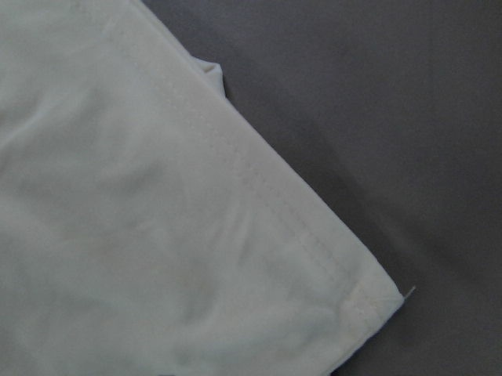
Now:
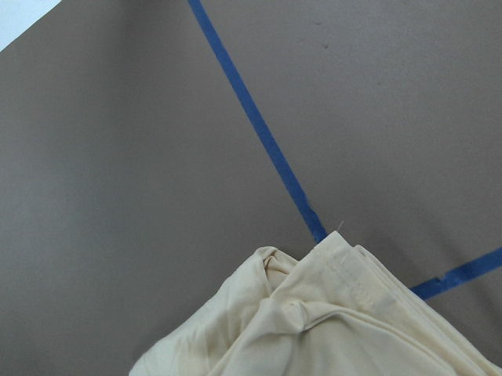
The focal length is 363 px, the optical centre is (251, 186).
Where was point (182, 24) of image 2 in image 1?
out of view
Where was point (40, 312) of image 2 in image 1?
out of view
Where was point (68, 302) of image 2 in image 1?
out of view
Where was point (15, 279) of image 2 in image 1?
out of view
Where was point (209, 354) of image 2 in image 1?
out of view
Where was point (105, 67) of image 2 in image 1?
out of view
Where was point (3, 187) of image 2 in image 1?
out of view
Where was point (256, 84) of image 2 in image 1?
out of view
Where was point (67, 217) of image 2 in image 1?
out of view
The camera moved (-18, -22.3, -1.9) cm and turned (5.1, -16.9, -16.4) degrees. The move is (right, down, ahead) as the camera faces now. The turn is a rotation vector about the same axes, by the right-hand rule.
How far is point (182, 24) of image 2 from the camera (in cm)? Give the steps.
Same point in image 1: out of view, so can't triangulate
Depth by eye ≈ 32.6 cm
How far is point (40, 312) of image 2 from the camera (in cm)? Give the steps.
Same point in image 1: out of view, so can't triangulate
Depth by eye ≈ 33.0 cm
